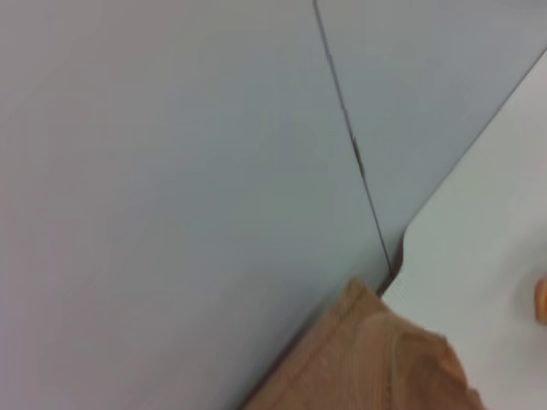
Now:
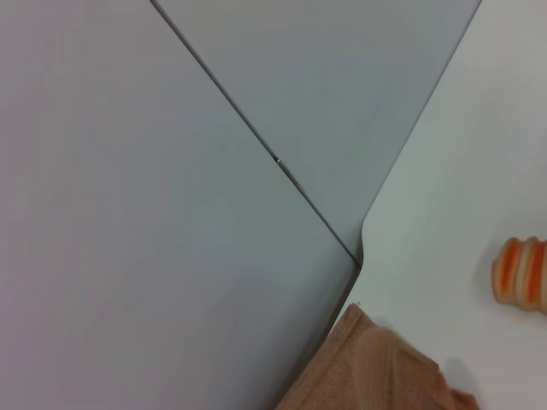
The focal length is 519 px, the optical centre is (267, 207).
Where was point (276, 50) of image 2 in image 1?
[380, 28]
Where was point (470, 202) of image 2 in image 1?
[520, 225]
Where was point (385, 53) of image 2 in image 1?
[464, 67]
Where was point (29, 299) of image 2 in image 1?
[115, 195]
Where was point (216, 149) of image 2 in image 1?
[306, 107]
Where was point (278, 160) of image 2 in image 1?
[353, 137]
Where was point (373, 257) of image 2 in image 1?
[412, 262]
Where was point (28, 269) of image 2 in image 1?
[123, 165]
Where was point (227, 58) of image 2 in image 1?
[340, 20]
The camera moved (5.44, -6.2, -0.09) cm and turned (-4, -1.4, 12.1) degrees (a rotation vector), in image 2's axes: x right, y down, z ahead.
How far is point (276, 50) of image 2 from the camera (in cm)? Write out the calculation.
In image 1: (380, 28)
Lens distortion: small
Corrected for the turn = (380, 28) rotated by (4, 1.4, -12.1) degrees = (351, -36)
Parallax in y = -36 − 50 = -86 px
Pixels from centre = -36 − 207 = -243 px
Depth = (focal length × move down − pixels from centre × move ahead) / parallax = (519 × (-6.2) − (-243) × (-0.09)) / (-86) = (-3217.8 − 21.87) / (-86) = -3239.67 / (-86) = 37.7 cm
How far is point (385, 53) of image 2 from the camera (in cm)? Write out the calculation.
In image 1: (464, 67)
Lens distortion: small
Corrected for the turn = (464, 67) rotated by (4, 1.4, -12.1) degrees = (445, -15)
Parallax in y = -15 − 53 = -68 px
Pixels from centre = -15 − 207 = -222 px
Depth = (focal length × move down − pixels from centre × move ahead) / parallax = (519 × (-6.2) − (-222) × (-0.09)) / (-68) = (-3217.8 − 19.98) / (-68) = -3237.78 / (-68) = 47.6 cm
